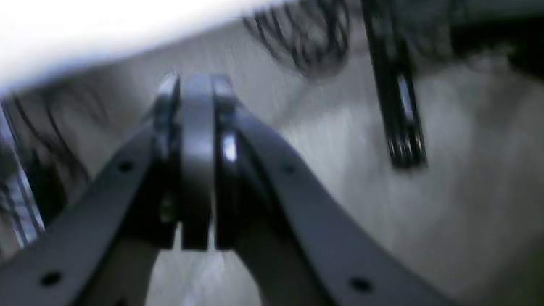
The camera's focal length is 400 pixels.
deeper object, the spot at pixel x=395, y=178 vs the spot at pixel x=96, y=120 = spot at pixel x=395, y=178
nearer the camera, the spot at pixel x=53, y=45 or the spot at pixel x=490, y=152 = spot at pixel x=53, y=45
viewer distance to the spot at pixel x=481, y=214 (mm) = 1220
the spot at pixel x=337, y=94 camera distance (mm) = 980
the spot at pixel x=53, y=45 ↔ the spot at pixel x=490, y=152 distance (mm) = 1232
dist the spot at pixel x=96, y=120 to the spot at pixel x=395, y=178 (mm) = 752
